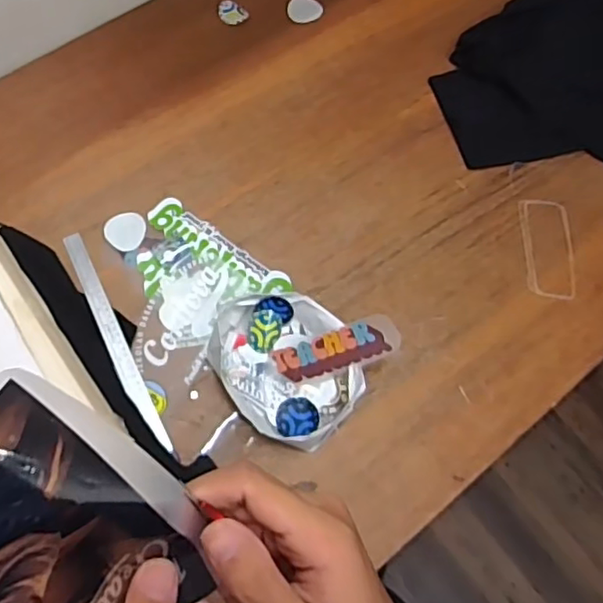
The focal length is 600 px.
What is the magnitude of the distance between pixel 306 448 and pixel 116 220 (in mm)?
401

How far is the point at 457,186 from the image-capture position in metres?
0.961

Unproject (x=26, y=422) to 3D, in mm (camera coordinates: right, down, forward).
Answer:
(-101, 44, 216)

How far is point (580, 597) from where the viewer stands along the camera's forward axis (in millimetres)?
1617

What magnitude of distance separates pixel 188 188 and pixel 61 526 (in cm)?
71.7

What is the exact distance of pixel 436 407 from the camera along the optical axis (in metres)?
0.853

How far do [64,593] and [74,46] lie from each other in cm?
96.4

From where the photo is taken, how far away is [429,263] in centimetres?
91.1

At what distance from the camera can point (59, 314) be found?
30.49 inches

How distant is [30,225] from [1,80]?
12.56 inches

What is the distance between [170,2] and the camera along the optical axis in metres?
1.005

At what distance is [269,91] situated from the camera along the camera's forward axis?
97.6 cm

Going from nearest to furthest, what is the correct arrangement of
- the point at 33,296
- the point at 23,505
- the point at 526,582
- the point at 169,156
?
the point at 23,505 < the point at 33,296 < the point at 169,156 < the point at 526,582

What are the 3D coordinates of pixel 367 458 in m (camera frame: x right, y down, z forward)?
(0.073, 0.187, 0.810)

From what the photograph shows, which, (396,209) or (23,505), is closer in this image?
(23,505)

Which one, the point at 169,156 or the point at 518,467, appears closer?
the point at 169,156

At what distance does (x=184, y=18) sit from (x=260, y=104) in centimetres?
22.8

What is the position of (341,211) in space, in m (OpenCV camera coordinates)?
(0.056, -0.137, 0.913)

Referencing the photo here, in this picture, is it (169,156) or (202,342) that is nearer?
(202,342)

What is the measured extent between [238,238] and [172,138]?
20.2 cm

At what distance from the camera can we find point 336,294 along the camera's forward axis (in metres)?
0.877

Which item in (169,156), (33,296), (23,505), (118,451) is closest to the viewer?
(23,505)

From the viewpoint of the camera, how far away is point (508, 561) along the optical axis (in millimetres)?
1603
